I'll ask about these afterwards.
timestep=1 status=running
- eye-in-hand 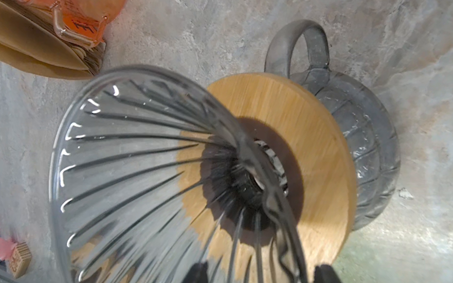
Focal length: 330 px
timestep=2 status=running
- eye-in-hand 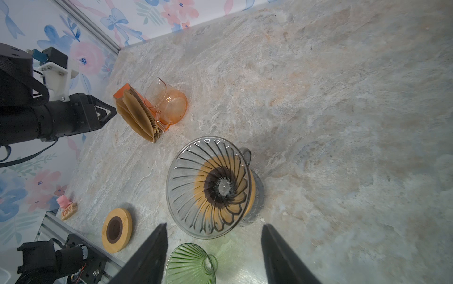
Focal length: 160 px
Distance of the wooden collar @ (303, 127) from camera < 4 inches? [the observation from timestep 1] No
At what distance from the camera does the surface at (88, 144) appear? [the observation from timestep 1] Around 5.1 inches
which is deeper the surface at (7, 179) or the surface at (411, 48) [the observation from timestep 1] The surface at (7, 179)
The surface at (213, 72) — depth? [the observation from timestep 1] Around 12.0 inches
